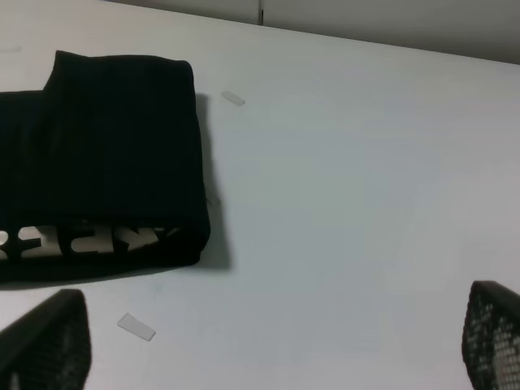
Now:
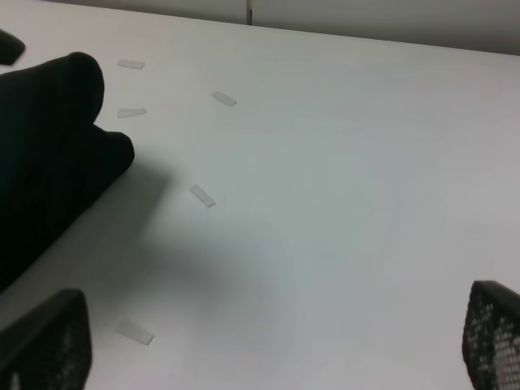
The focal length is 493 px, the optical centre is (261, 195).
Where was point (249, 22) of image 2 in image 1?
[260, 22]
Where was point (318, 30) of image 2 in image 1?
[329, 33]
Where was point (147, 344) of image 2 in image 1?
[148, 340]
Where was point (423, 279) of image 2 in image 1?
[425, 287]
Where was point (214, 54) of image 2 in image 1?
[224, 54]
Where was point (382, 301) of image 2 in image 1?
[383, 306]
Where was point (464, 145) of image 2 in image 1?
[471, 153]
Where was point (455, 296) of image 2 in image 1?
[456, 304]
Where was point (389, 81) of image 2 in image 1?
[398, 87]
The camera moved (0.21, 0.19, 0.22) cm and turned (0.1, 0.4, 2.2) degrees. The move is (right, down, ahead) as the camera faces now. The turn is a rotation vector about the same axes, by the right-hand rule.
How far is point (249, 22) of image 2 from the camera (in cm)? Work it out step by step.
Same point in image 1: (260, 22)
Lens distortion: small
With the camera's turn undone = (260, 22) rotated by (-0.1, -0.4, -2.2) degrees = (250, 23)
Shift in x = 250 - 249 = 1 px, too small to triangulate
Estimated depth: about 69.9 cm
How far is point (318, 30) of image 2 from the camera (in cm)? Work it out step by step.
Same point in image 1: (329, 33)
Lens distortion: small
With the camera's turn undone = (329, 33) rotated by (-0.1, -0.4, -2.2) degrees = (319, 32)
Shift in y = 32 - 30 = 2 px, too small to triangulate
Estimated depth: about 69.4 cm
